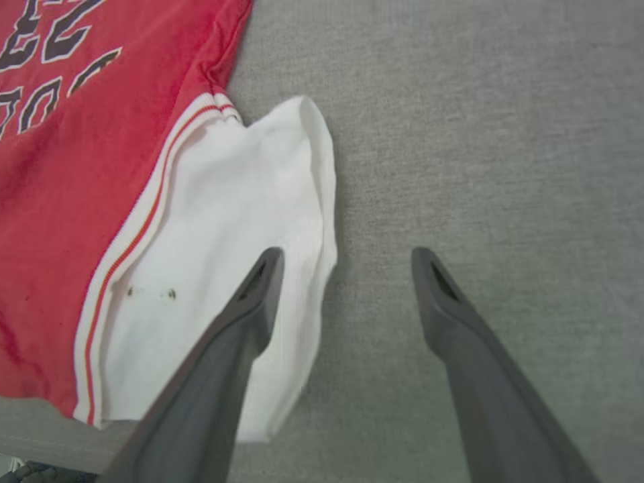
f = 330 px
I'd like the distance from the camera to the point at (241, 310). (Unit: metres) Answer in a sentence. That's 0.084 m.
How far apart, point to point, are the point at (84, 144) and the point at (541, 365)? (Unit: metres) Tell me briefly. Somewhere around 0.228 m.
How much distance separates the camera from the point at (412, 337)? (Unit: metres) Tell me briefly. About 0.122 m from the camera.
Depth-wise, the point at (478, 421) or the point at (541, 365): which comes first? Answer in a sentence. The point at (478, 421) is nearer.
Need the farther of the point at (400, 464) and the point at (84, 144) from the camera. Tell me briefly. The point at (84, 144).
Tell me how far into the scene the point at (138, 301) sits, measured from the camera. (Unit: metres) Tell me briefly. 0.146 m, roughly.
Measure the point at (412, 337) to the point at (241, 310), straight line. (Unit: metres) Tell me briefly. About 0.069 m, straight-line.
